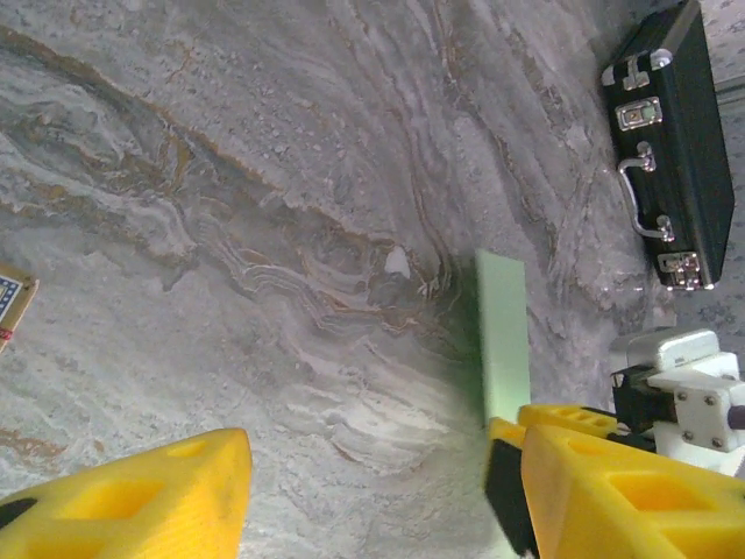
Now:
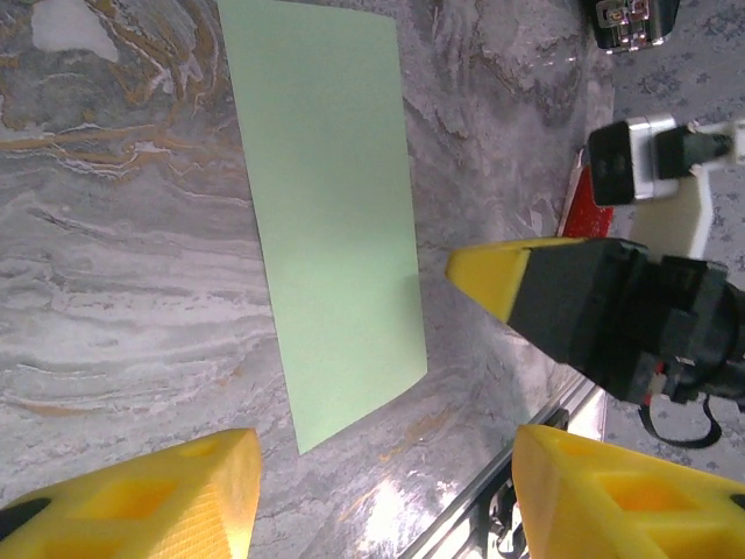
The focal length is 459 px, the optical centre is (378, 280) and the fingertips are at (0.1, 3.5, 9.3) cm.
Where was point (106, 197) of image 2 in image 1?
[391, 343]
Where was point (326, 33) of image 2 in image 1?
[494, 269]
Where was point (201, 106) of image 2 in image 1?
[435, 302]
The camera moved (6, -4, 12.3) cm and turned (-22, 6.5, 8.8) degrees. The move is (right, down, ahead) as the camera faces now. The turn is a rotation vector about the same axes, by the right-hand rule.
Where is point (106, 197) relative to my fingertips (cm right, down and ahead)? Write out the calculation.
In image 1: (391, 343)
Lens distortion: small
With the camera's turn undone = (391, 343) rotated by (22, -6.5, -8.8) degrees = (334, 166)
Disparity in x = 334 − 106 = 228 px
Pixels from centre = 334 − 378 = -44 px
Depth = (focal length × move right − pixels from centre × move ahead) ÷ disparity = (459 × 6 − (-44) × 12.3) ÷ 228 = (2754 − (-541.2)) ÷ 228 = 3295.2 ÷ 228 = 14.5 cm
Right of the camera = (x − centre x) × depth ÷ focal length = (106 − 378) × 14.5 ÷ 459 = -8.6 cm
Down from the camera = (y − centre y) × depth ÷ focal length = (197 − 280) × 14.5 ÷ 459 = -2.6 cm
Offset = (right, down, depth) − fingertips = (-8.6, -2.6, 14.5) − (0.1, 3.5, 9.3) = (-8.7, -6.1, 5.2) cm
If I closed now, would that point be between the fingertips? no
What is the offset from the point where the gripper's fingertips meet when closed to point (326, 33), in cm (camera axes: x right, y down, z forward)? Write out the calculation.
In image 1: (494, 269)
Lens distortion: small
With the camera's turn undone = (494, 269) rotated by (22, -6.5, -8.8) degrees = (430, 69)
Disparity in x = 430 − 326 = 104 px
Pixels from centre = 430 − 378 = 52 px
Depth = (focal length × move right − pixels from centre × move ahead) ÷ disparity = (459 × 6 − 52 × 12.3) ÷ 104 = (2754 − 639.6) ÷ 104 = 2114.4 ÷ 104 = 20.3 cm
Right of the camera = (x − centre x) × depth ÷ focal length = (326 − 378) × 20.3 ÷ 459 = -2.3 cm
Down from the camera = (y − centre y) × depth ÷ focal length = (33 − 280) × 20.3 ÷ 459 = -10.9 cm
Offset = (right, down, depth) − fingertips = (-2.3, -10.9, 20.3) − (0.1, 3.5, 9.3) = (-2.4, -14.4, 11.0) cm
If I closed now, would that point be between the fingertips? no
